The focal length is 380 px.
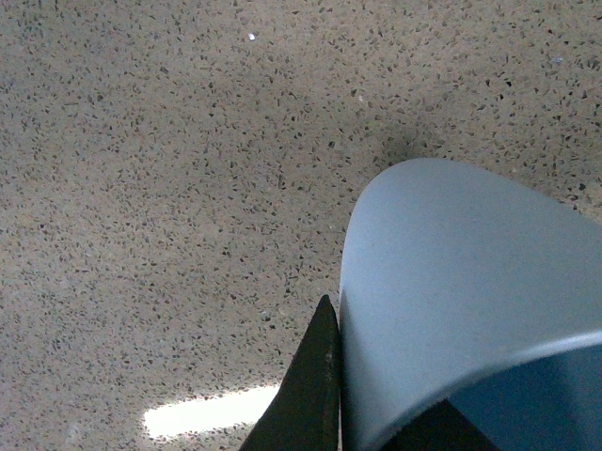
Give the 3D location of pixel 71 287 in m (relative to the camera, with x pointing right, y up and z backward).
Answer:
(-0.133, -0.033, -0.216)

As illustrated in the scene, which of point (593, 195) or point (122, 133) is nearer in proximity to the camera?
point (593, 195)

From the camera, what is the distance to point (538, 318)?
0.054 meters

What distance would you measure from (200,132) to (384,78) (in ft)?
0.309

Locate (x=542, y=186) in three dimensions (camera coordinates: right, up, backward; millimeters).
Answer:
(109, 20, -168)

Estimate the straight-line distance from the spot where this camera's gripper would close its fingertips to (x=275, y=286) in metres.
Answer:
0.096

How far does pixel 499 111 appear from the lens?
0.551 ft

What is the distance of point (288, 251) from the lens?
0.629ft

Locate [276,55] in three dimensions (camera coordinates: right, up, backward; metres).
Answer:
(-0.012, 0.085, -0.181)

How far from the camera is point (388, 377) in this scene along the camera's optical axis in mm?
61

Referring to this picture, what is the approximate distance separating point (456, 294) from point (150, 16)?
0.202 m

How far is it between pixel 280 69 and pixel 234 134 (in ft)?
0.127

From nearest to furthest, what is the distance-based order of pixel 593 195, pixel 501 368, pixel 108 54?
1. pixel 501 368
2. pixel 593 195
3. pixel 108 54

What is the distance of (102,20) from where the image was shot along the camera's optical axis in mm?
194

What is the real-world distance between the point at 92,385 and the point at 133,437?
0.039 m

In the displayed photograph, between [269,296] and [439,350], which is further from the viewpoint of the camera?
[269,296]

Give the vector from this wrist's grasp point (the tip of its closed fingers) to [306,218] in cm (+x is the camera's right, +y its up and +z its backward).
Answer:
(-0.6, 2.7, -8.6)

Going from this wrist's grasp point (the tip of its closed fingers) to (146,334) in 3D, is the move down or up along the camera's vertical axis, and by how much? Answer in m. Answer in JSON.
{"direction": "down", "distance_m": 0.038}

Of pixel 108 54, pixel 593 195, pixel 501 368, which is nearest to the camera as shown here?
pixel 501 368

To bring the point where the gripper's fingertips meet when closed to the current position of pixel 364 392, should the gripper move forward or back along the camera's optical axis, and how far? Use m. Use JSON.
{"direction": "back", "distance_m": 0.035}

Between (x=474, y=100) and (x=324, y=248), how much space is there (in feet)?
0.320

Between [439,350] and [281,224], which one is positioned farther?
[281,224]

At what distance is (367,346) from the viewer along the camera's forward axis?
0.232ft

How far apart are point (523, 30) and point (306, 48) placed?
0.096 meters

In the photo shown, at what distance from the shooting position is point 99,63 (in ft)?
0.645

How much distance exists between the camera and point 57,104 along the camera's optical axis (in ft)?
0.667

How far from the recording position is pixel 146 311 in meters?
0.210
